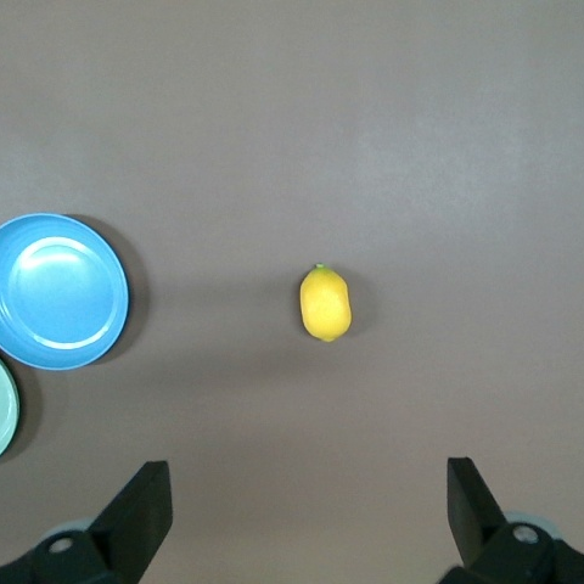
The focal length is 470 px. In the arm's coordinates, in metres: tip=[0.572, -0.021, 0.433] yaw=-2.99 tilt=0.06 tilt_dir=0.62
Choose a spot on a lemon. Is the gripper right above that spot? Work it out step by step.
Lemon: at (326, 309)
Spot straight below the gripper: (346, 297)
Offset right in the image ≈ -0.021 m
Offset up in the image ≈ -0.012 m
Image right, in the arm's axes = (cos(yaw), sin(yaw)) = (cos(-2.99), sin(-2.99)) = (-0.989, -0.151)
Image up, in the arm's axes = (-sin(yaw), cos(yaw)) = (0.151, -0.989)
Move = offset right × image right + offset up × image up = -0.021 × (-0.989, -0.151) + (-0.012) × (0.151, -0.989) = (0.019, 0.015) m
New position = tip + move = (0.572, -0.021) + (0.019, 0.015) = (0.591, -0.006) m
Length of the move = √(0.019² + 0.015²) = 0.024 m
Lined up (within 0.02 m)? 0.024 ≥ 0.02, so no
